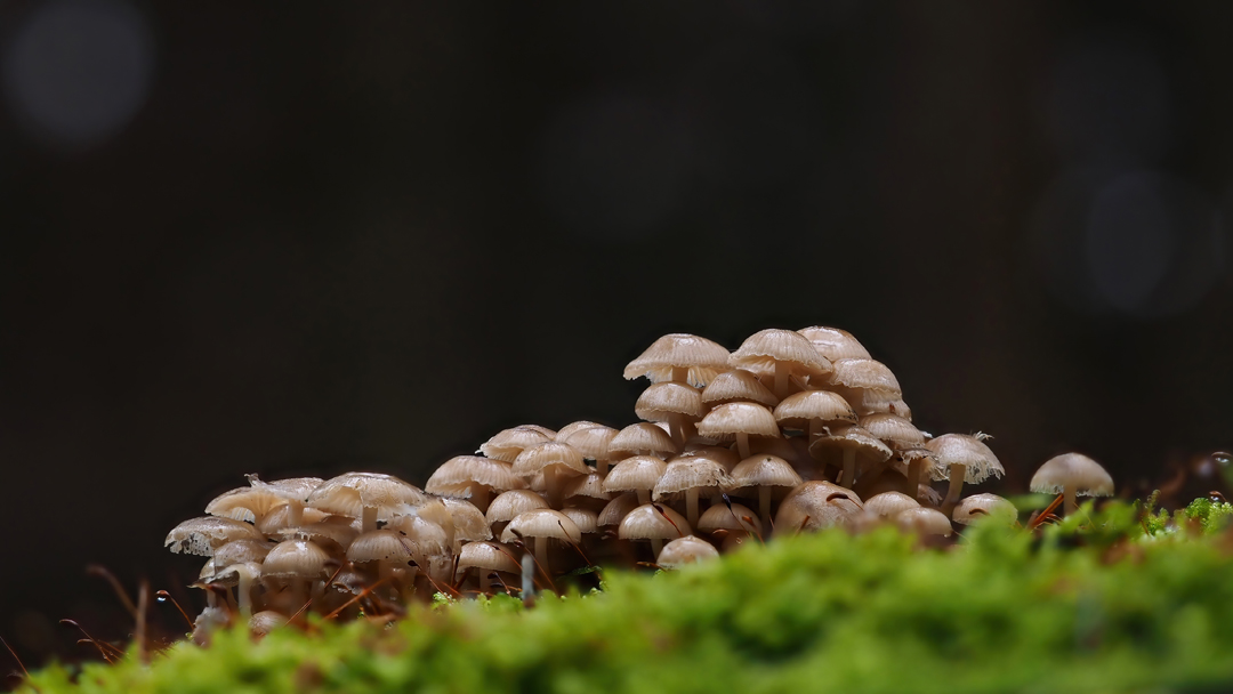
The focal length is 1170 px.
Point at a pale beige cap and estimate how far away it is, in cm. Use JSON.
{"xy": [679, 357], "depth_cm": 23.4}
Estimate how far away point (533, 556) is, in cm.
23.2
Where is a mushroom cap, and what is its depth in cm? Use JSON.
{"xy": [367, 494], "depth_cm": 21.3}
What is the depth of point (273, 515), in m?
0.23
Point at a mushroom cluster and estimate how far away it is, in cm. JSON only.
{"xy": [611, 490], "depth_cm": 22.6}
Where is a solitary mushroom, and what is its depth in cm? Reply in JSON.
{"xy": [1073, 478], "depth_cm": 21.6}
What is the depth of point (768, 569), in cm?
14.0
